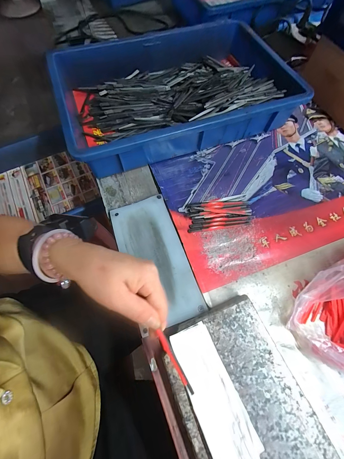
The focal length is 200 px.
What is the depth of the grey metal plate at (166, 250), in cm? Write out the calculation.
Edge pixels: (132, 203), (181, 323)
Actual span ~ 19.6 cm
Apparent span = sqrt((181 - 132)**2 + (323 - 203)**2) = 130 px
Distance = focal length * actual span / apparent span = 200 * 19.6 / 130 = 30.2 cm
